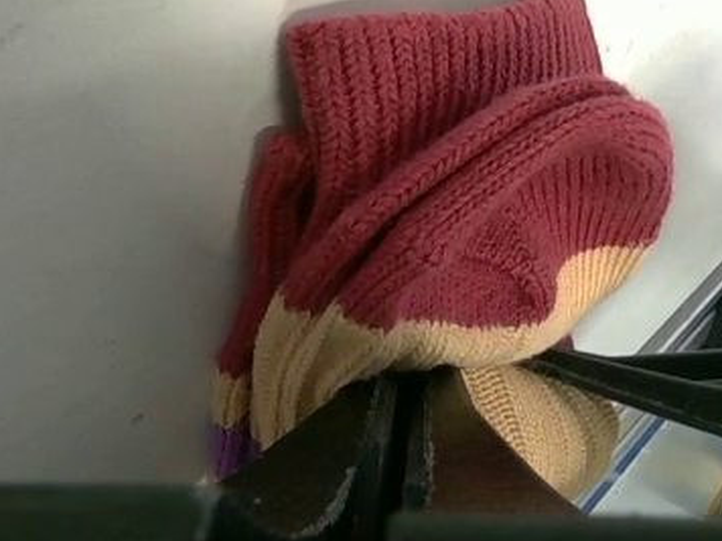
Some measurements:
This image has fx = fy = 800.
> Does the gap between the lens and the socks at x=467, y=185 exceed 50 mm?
yes
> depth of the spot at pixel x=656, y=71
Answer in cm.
about 20.3 cm
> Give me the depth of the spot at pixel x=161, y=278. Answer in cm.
about 11.3 cm
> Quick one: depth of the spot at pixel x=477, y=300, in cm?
about 12.7 cm
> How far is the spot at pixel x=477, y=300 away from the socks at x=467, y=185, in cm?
about 2.4 cm
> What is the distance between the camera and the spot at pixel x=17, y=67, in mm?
about 85 mm
